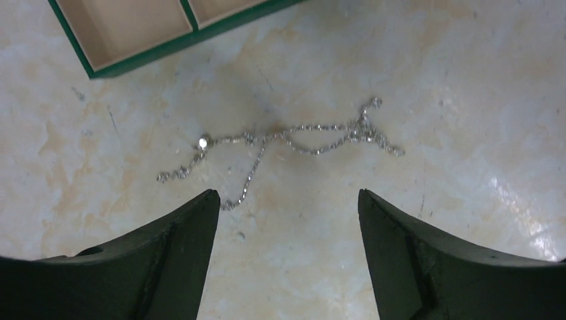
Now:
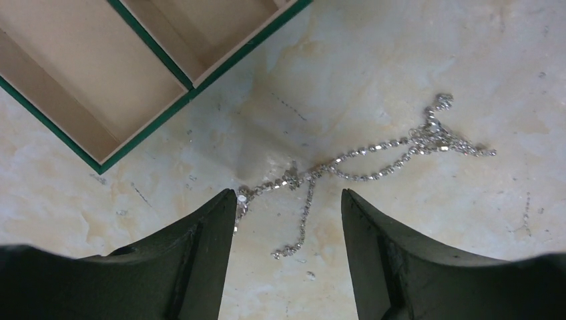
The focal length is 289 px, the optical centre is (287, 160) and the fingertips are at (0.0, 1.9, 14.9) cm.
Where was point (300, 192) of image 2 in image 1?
[253, 151]
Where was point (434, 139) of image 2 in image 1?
[364, 131]
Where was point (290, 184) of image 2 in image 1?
[247, 142]
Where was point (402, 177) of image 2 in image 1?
[335, 158]
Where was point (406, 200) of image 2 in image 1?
[335, 180]
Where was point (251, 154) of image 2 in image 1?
[222, 107]
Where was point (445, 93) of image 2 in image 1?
[377, 97]
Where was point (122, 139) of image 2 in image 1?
[116, 56]
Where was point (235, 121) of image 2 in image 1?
[218, 76]
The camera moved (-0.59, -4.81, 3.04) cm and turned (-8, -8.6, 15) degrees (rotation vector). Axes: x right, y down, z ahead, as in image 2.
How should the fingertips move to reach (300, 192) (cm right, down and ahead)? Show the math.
Same point in image 1: (253, 151)
Lens distortion: small
Without the rotation = (253, 151) rotated by (8, 8.6, -15) degrees = (289, 114)
Parallax in y = 114 - 192 = -78 px
Pixels from centre = 114 - 160 = -46 px
Depth = (focal length · move down - pixels from centre · move ahead) / parallax = (289 · (-4.81) - (-46) · 3.04) / (-78) = (-1390.09 - (-139.84)) / (-78) = -1250.25 / (-78) = 16.0 cm
Right of the camera = (x - centre x) · depth / focal length = (300 - 287) · 16.0 / 289 = 0.7 cm
Down from the camera = (y - centre y) · depth / focal length = (192 - 160) · 16.0 / 289 = 1.8 cm
From the fingertips = (right, down, depth) - fingertips = (0.7, 1.8, 16.0) - (0.0, 1.9, 14.9) = (0.7, -0.1, 1.1) cm
Between the fingers? maybe
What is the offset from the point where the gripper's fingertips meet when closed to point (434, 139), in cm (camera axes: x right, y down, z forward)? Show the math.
Same point in image 1: (364, 131)
Lens distortion: small
Without the rotation = (364, 131) rotated by (8, 8.6, -15) degrees = (399, 60)
Parallax in y = 60 - 139 = -79 px
Pixels from centre = 60 - 160 = -100 px
Depth = (focal length · move down - pixels from centre · move ahead) / parallax = (289 · (-4.81) - (-100) · 3.04) / (-79) = (-1390.09 - (-304)) / (-79) = -1086.09 / (-79) = 13.7 cm
Right of the camera = (x - centre x) · depth / focal length = (434 - 287) · 13.7 / 289 = 7.0 cm
Down from the camera = (y - centre y) · depth / focal length = (139 - 160) · 13.7 / 289 = -1.0 cm
From the fingertips = (right, down, depth) - fingertips = (7.0, -1.0, 13.7) - (0.0, 1.9, 14.9) = (7.0, -2.9, -1.2) cm
Between the fingers? no
